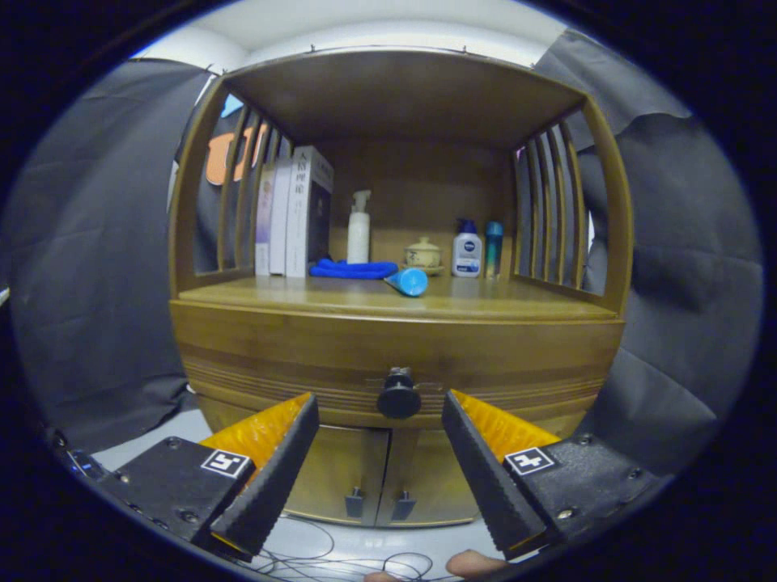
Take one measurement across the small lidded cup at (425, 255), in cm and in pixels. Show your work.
Physical size ≈ 8.0 cm
Endpoints: (404, 247), (442, 262)
Size in pixels = √((442 − 404)² + (262 − 247)²) = 41 px
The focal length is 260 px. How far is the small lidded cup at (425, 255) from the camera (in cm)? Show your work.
Distance from the camera = focal length × physical size ÷ size in pixels = 260 × 8.0 ÷ 41 = 50.7 cm
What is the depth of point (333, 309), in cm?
23.3
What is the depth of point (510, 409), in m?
0.236
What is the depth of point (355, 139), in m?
0.504
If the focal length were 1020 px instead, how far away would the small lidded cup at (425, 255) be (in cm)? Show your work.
Distance from the camera = focal length × physical size ÷ size in pixels = 1020 × 8.0 ÷ 41 = 199.0 cm
